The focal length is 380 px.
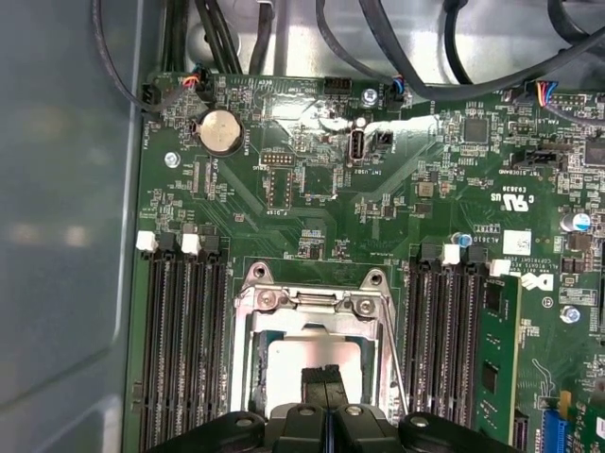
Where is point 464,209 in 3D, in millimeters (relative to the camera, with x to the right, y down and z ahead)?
(78, -10, 179)

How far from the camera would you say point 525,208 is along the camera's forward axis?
178 mm

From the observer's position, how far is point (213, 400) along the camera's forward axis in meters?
0.180

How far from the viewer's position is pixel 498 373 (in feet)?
0.507

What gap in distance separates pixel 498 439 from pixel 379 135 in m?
0.138

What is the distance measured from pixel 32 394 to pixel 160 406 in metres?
0.067

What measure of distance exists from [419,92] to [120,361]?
0.186 meters

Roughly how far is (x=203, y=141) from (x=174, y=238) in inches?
1.90

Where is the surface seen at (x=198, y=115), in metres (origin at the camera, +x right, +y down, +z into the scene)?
(-0.050, -0.056, 0.184)

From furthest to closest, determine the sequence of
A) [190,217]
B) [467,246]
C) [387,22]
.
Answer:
[190,217]
[467,246]
[387,22]

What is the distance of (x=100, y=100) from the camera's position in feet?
0.502

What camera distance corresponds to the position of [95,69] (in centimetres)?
14.8

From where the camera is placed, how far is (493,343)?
15.9 cm

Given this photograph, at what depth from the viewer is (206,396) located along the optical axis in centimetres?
18.0

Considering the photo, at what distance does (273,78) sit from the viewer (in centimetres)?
18.3

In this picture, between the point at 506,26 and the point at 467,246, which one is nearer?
the point at 467,246

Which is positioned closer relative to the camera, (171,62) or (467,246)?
(467,246)

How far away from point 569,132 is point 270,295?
16.3cm

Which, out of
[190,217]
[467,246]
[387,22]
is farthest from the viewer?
[190,217]

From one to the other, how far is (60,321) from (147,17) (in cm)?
14.8

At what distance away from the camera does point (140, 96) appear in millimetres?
179

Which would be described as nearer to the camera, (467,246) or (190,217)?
(467,246)

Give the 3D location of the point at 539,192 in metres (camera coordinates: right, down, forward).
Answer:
(0.114, -0.018, 0.178)
